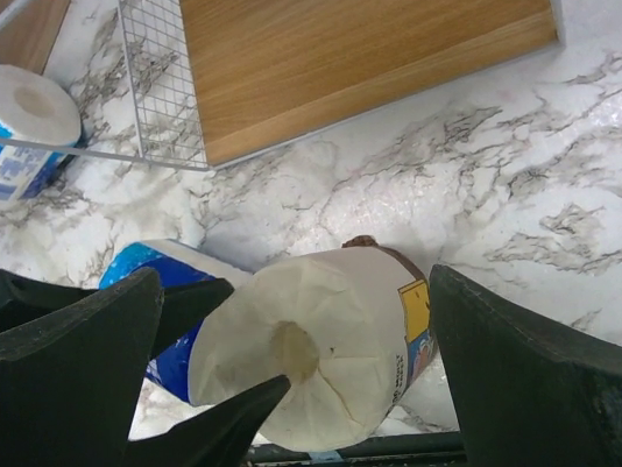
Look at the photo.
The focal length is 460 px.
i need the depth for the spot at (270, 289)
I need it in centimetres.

26.0

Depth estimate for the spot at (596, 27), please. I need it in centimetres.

27.2

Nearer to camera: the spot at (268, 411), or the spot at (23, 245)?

spot at (268, 411)

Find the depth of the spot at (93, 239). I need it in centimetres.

52.4

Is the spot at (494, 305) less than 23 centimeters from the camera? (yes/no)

Yes.

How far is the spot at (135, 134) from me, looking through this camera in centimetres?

48.1

